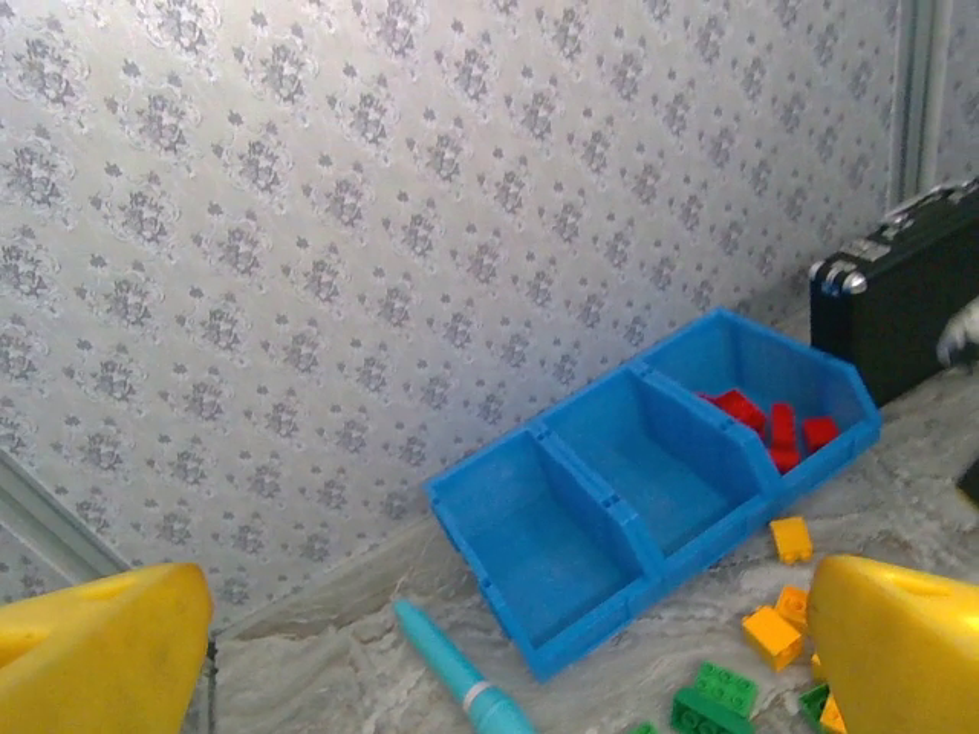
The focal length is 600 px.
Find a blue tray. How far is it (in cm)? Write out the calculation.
Location: (583, 516)
Edges: (478, 586), (843, 364)
Apparent size = sqrt((843 - 478)^2 + (586 - 364)^2) = 427 px
Physical size: about 45.7 cm
Depth = focal length * physical size / apparent size = 600 * 45.7 / 427 = 64.2 cm
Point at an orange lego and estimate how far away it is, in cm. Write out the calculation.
Location: (793, 543)
Edges: (786, 518), (798, 559)
Apparent size = sqrt((798 - 786)^2 + (559 - 518)^2) = 43 px
Physical size: about 4.1 cm
Depth = focal length * physical size / apparent size = 600 * 4.1 / 43 = 57.2 cm
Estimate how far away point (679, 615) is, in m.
0.605
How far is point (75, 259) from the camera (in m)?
0.551
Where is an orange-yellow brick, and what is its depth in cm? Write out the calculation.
Location: (776, 641)
Edges: (757, 650), (788, 622)
Apparent size = sqrt((788 - 757)^2 + (650 - 622)^2) = 42 px
Physical size: about 3.7 cm
Depth = focal length * physical size / apparent size = 600 * 3.7 / 42 = 52.9 cm
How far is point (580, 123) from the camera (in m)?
0.680
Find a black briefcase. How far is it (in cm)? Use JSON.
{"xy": [884, 297], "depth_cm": 62.0}
